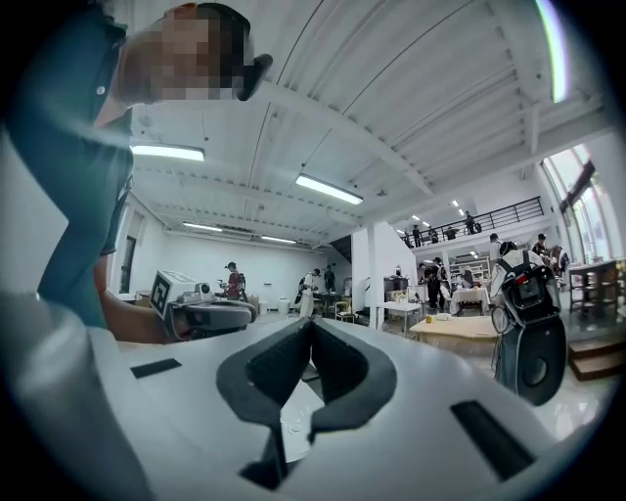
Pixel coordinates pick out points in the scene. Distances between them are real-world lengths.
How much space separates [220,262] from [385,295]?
5.075m

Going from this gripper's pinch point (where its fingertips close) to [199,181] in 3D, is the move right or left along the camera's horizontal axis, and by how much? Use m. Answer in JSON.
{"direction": "left", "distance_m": 2.080}

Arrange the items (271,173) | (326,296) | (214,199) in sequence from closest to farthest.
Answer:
(271,173) < (214,199) < (326,296)

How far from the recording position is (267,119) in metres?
1.266

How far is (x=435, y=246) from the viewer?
451.0 centimetres

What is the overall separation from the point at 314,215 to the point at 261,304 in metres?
3.339

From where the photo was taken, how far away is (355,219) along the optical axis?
3.638 m

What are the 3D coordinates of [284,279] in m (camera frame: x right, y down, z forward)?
(-1.059, 1.116, 5.065)

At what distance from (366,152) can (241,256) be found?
4.675 m

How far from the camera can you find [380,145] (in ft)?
4.803

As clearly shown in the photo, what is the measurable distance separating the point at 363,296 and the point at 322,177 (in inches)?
128.71

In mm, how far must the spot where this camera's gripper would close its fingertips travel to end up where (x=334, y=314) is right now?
4122

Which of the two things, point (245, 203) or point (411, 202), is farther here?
point (245, 203)

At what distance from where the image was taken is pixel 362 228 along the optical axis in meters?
3.797

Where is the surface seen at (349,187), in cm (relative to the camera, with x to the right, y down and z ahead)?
(63.1, -107.6, 249.3)

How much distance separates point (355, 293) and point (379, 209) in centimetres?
226.4

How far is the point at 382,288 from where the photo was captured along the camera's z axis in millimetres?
3121

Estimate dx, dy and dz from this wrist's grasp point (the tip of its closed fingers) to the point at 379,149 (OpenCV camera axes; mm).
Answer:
(760, -1199, 1349)

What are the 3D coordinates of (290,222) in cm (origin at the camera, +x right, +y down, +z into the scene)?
(-70.4, -72.6, 421.3)

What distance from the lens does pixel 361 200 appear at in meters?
2.289

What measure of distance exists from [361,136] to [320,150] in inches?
22.71

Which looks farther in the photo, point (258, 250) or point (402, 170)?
point (258, 250)

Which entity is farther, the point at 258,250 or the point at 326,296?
the point at 258,250

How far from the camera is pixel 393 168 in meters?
1.923

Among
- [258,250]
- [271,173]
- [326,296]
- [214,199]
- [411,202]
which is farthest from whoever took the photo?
[258,250]

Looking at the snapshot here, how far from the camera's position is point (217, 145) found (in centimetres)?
151.5

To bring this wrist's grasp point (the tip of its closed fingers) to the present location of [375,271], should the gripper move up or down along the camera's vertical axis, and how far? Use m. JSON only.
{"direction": "down", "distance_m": 0.476}
